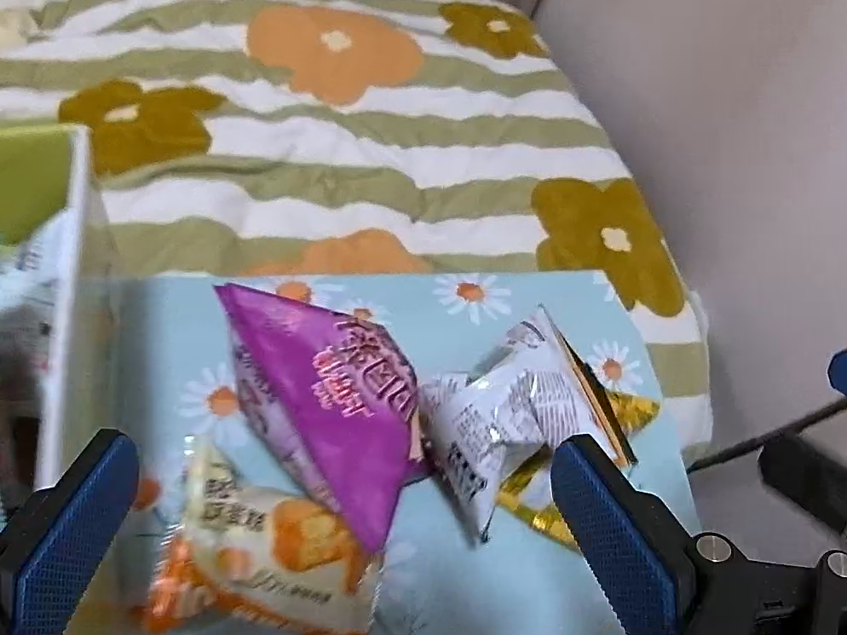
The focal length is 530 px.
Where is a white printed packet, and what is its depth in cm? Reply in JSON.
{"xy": [529, 395], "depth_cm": 25.1}
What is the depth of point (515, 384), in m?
0.25
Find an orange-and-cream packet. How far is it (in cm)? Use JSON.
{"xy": [264, 557], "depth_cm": 22.0}
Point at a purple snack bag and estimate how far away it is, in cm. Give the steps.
Location: (326, 387)
Endpoints: (242, 286), (405, 484)
Size in the image = sqrt((405 - 242)^2 + (484 - 286)^2) = 256 px
Real size: about 12.1 cm
Distance from the camera = focal length * real size / size in the image = 530 * 12.1 / 256 = 25.1 cm
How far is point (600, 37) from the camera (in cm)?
92.3
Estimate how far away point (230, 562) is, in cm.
21.9
